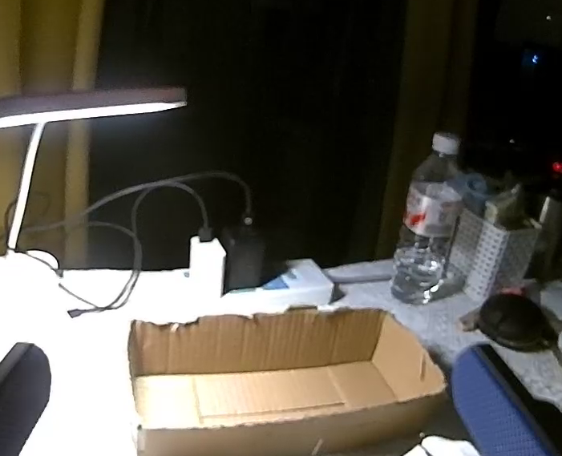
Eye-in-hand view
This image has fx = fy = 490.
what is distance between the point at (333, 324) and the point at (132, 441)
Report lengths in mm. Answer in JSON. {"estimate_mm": 226}
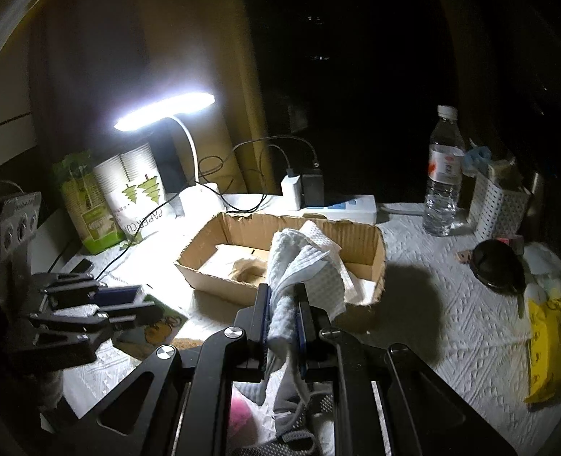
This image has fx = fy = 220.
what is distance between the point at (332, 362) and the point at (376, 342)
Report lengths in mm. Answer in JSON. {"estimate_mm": 191}
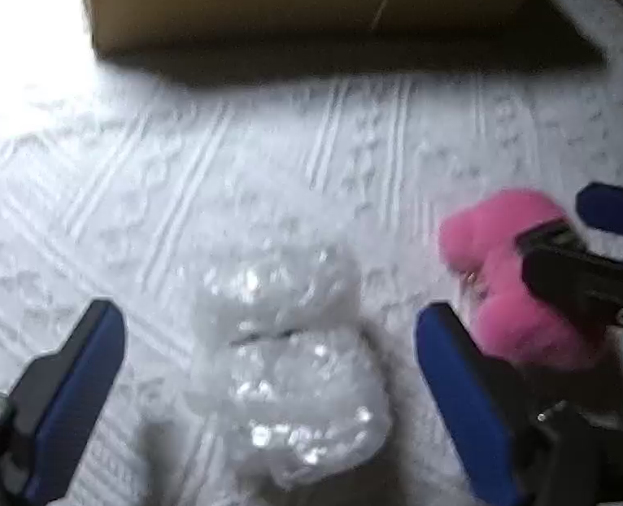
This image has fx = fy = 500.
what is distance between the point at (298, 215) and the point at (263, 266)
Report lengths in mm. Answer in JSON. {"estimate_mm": 57}
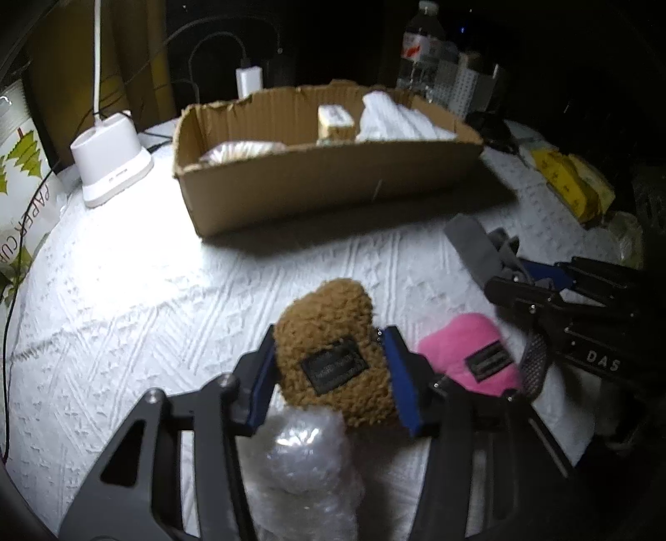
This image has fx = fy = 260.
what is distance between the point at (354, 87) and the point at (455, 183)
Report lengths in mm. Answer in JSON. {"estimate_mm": 151}
